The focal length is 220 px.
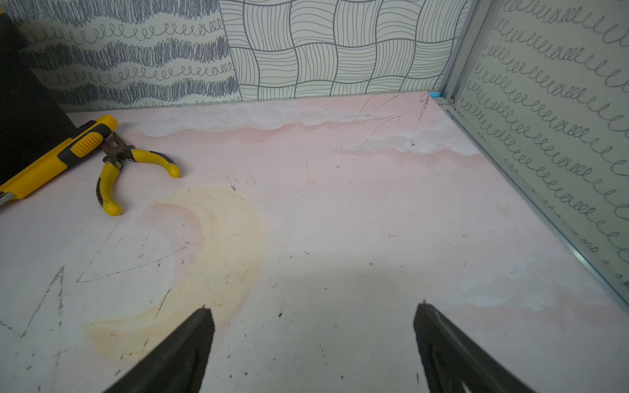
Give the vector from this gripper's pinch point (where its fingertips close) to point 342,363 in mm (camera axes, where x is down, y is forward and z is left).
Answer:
(57, 54, -20)

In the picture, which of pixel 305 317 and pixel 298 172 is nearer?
pixel 305 317

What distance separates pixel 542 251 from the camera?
197 mm

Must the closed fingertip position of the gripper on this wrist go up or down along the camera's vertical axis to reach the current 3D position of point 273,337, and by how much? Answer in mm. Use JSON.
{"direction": "down", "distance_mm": 47}

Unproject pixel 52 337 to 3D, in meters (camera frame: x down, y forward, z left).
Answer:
(0.101, 0.164, 0.192)

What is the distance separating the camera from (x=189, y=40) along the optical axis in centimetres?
34.3

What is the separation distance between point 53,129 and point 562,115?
0.65 metres

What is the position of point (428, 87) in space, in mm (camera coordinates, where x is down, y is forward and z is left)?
(-184, 414, -221)

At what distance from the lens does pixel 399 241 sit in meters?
0.21

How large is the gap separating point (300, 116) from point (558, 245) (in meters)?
0.33

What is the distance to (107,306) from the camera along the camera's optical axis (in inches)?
6.96

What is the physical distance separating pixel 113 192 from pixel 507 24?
0.57m

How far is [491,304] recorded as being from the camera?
0.556 ft

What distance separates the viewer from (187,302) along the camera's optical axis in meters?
0.18

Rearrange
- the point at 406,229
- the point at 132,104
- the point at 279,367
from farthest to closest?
1. the point at 132,104
2. the point at 406,229
3. the point at 279,367

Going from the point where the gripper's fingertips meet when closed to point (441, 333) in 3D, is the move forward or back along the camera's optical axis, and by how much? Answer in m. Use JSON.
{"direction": "back", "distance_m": 0.018}

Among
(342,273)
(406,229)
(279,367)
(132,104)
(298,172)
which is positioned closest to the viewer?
(279,367)

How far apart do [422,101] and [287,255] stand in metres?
0.34

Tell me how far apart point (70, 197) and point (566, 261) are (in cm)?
50.6

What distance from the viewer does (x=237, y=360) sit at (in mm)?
152

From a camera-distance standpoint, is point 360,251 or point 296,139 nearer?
point 360,251

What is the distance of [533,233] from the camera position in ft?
0.69

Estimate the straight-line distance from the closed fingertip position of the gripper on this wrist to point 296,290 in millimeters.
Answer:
90

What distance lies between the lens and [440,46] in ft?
1.21

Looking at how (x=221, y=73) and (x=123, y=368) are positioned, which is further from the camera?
(x=221, y=73)

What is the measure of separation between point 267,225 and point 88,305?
15.3cm

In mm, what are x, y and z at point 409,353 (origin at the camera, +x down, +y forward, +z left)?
(103, 151, -68)
